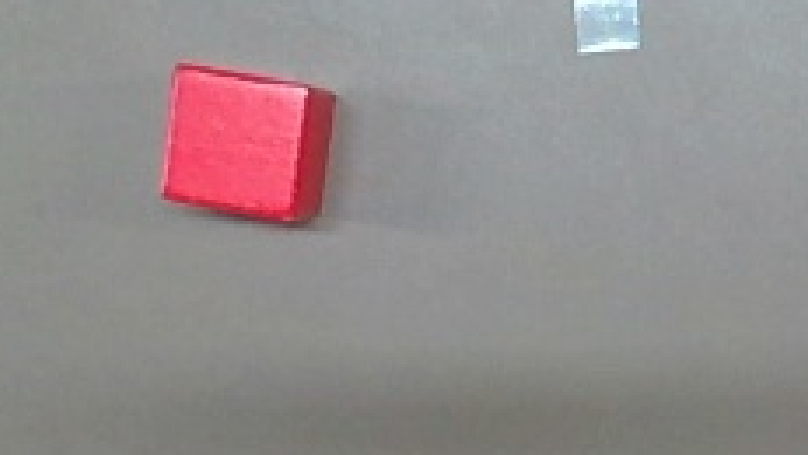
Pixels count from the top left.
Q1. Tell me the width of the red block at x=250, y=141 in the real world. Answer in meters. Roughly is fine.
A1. About 0.06 meters.

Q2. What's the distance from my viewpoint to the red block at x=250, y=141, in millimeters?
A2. It's roughly 488 millimeters from the lens.

